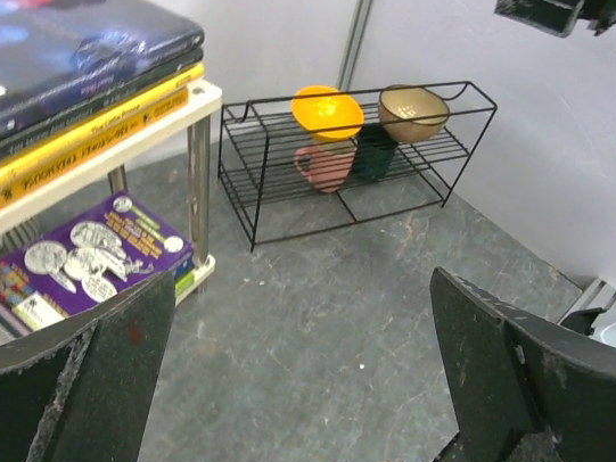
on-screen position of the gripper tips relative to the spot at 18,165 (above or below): below
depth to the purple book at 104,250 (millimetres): 527
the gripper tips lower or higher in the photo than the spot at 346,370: higher
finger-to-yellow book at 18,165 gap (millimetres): 246
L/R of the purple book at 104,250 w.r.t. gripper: left
